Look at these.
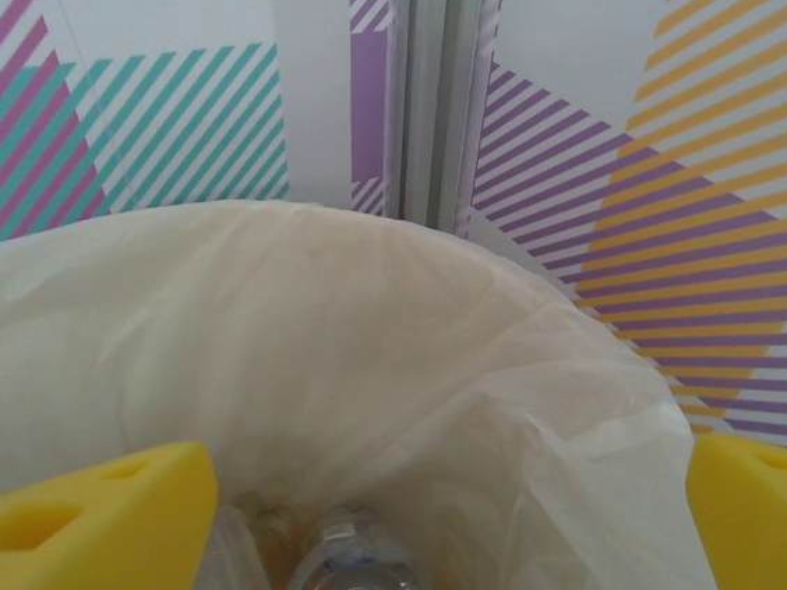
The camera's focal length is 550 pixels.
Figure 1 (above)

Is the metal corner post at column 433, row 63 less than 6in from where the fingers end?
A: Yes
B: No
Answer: B
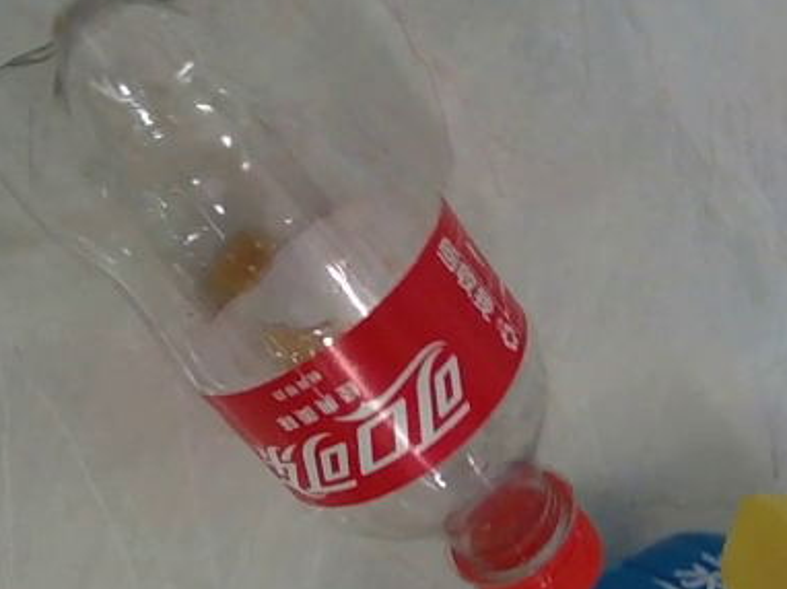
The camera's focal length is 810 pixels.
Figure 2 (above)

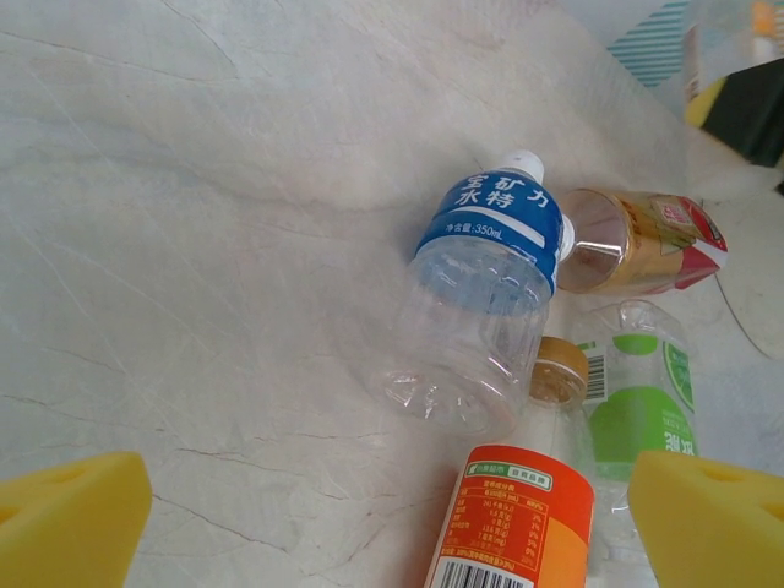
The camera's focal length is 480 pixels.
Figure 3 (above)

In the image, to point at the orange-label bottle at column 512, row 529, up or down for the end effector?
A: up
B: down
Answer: B
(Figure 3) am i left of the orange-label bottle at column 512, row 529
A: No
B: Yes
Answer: B
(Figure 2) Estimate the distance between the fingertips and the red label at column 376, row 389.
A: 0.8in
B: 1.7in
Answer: B
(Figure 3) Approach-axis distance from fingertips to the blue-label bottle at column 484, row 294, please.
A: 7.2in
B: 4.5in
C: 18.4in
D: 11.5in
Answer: B
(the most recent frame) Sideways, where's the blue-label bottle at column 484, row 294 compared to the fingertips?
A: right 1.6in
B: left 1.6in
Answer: A
